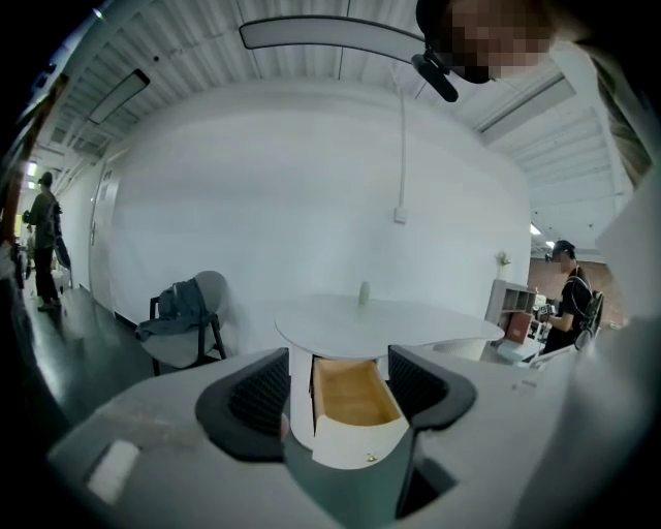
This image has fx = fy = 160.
Input: Using depth, how far is the surface at x=192, y=297 from the small bottle @ x=363, y=292? (Unit: centimeters) Round it. Answer in a sentence.
Output: The segment joining the surface at x=192, y=297 and the small bottle @ x=363, y=292 has a length of 109 centimeters.
Input: Using depth, how far is the surface at x=320, y=252 from the surface at x=461, y=293? (Unit: centimeters) Round it. Answer in a sentence.
Output: The segment joining the surface at x=320, y=252 and the surface at x=461, y=293 has a length of 115 centimeters.
Input: Using depth, how far is the surface at x=304, y=138 from the surface at x=208, y=212? (Unit: centimeters) Round it. Answer in a sentence.
Output: The segment joining the surface at x=304, y=138 and the surface at x=208, y=212 has a length of 83 centimeters.
Input: Using depth, how far is the surface at x=366, y=333 from the surface at x=210, y=286? (Unit: centimeters) Round it. Answer in a sentence.
Output: The segment joining the surface at x=366, y=333 and the surface at x=210, y=286 has a length of 100 centimeters.
Input: how far away is the small bottle @ x=363, y=292 from the camera in this shot
(Unit: centimeters) Round it. Answer in a sentence.
Output: Measured from the camera, the small bottle @ x=363, y=292 is 85 centimeters away.
Input: In this image, which is closer: the surface at x=304, y=138 or the surface at x=366, y=333? Answer in a sentence.
Output: Of the surface at x=304, y=138 and the surface at x=366, y=333, the lower depth value goes to the surface at x=366, y=333.
